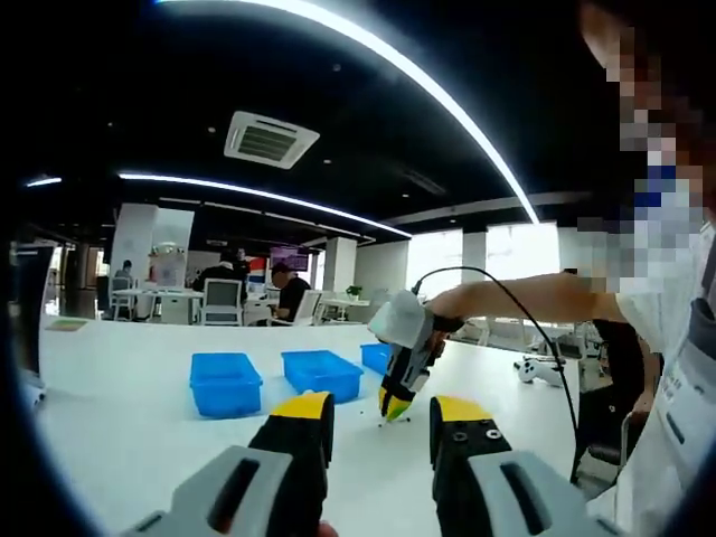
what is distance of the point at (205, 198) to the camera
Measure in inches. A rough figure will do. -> The camera sees the point at (205, 198) at a depth of 136 inches.
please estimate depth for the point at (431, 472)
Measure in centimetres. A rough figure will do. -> The point at (431, 472) is at a depth of 21 centimetres.
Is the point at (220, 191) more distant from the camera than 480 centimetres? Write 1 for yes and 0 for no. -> 0
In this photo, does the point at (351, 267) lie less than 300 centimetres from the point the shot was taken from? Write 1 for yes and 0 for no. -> 0
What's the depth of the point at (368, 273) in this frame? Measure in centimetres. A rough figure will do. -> The distance from the camera to the point at (368, 273) is 554 centimetres.
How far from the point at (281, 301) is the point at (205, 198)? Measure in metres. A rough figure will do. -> The 3D distance between the point at (205, 198) and the point at (281, 301) comes to 3.19 metres.
